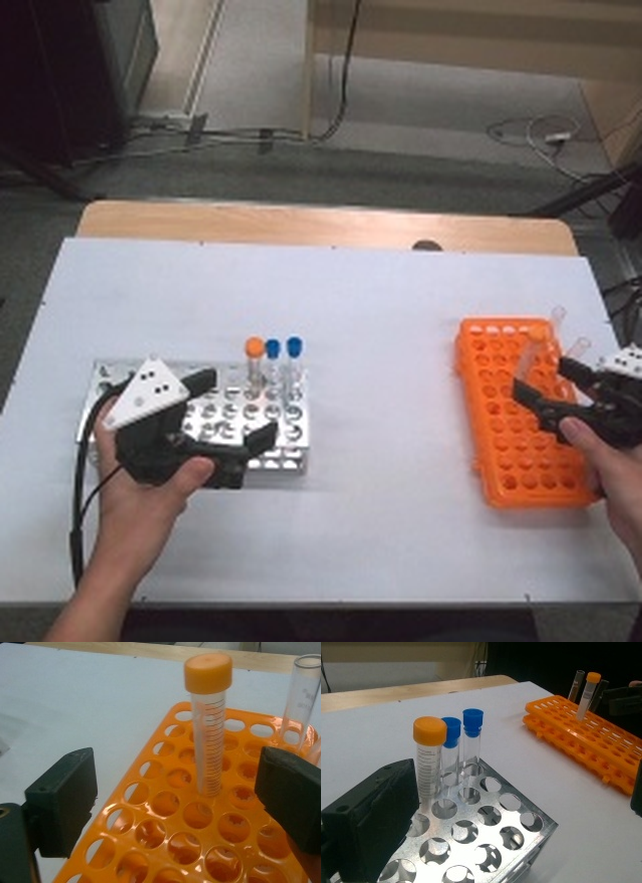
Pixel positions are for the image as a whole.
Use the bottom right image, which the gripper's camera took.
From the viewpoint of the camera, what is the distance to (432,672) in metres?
2.19

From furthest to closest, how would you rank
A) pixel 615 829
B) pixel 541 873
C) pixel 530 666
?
pixel 530 666
pixel 615 829
pixel 541 873

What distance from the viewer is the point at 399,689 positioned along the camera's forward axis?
1.651ft

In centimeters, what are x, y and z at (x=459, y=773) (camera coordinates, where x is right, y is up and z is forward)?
(-1.8, -1.0, 19.5)

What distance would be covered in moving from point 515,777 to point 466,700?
237 mm

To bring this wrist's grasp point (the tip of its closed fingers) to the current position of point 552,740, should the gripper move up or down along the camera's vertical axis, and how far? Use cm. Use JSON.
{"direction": "up", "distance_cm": 4.2}

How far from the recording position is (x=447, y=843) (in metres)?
0.14

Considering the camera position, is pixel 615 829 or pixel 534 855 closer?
pixel 534 855

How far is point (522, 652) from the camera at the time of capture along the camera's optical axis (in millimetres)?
1378

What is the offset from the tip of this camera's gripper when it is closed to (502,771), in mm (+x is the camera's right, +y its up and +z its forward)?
(11, -11, 211)

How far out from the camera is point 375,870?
0.07 metres

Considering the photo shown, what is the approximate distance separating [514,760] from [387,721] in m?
0.21

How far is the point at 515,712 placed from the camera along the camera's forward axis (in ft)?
1.55

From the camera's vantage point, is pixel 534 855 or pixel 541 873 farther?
pixel 541 873

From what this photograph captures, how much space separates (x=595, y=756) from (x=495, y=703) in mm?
243

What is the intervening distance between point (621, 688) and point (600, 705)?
2.605 ft

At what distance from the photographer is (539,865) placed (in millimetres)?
219

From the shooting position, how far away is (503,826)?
16.0 centimetres

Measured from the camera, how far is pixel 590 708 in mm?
414

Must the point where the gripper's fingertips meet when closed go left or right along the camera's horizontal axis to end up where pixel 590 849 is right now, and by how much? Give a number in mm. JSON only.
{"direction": "right", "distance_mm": 106}

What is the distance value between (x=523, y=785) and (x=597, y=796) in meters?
0.12

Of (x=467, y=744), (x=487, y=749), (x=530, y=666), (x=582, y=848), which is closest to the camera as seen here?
(x=467, y=744)

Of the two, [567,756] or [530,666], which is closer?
[567,756]

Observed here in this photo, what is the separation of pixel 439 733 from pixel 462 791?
0.06 meters

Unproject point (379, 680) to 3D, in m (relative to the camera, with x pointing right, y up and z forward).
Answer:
(-0.848, 0.688, 1.905)

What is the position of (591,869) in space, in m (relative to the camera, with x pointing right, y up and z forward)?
(0.118, -0.115, 0.223)

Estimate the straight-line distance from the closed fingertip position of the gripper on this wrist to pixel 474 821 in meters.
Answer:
0.07
